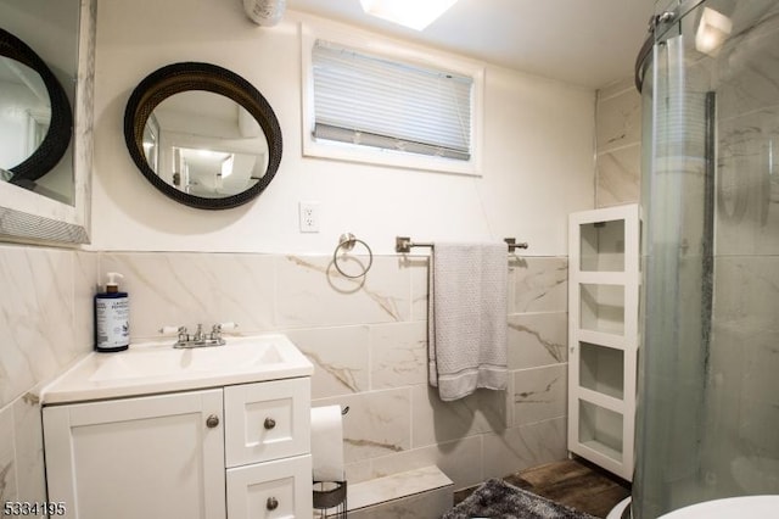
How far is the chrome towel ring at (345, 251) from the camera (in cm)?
151.1
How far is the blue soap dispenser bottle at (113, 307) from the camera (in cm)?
111.9
